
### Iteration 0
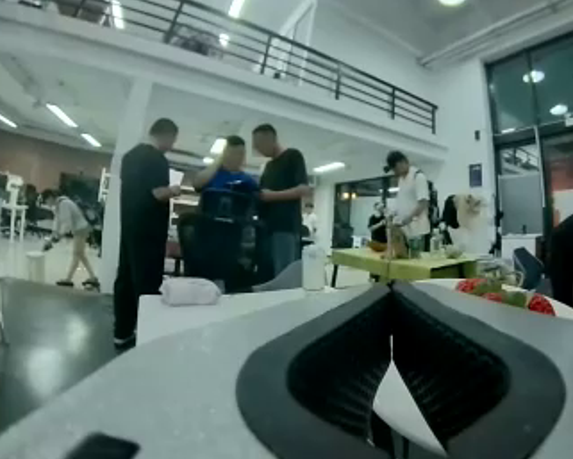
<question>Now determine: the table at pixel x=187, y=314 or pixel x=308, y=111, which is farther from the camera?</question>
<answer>pixel x=308, y=111</answer>

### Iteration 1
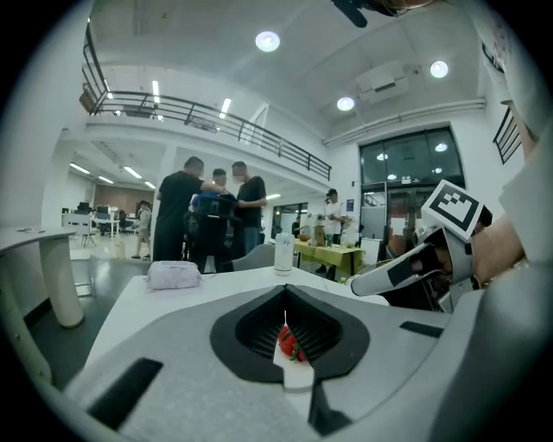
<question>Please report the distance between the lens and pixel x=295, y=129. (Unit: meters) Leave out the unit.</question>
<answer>4.23</answer>
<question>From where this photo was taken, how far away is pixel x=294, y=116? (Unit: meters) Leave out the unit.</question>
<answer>4.02</answer>
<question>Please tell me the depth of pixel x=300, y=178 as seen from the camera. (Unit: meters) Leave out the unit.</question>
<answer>4.11</answer>
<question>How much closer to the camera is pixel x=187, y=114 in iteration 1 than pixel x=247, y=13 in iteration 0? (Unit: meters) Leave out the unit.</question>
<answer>2.92</answer>
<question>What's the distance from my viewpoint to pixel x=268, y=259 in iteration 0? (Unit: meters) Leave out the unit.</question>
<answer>2.10</answer>
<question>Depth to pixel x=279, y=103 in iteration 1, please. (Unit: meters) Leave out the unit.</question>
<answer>3.54</answer>
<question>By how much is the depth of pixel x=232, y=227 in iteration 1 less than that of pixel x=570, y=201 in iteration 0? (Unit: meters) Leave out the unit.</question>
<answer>1.67</answer>
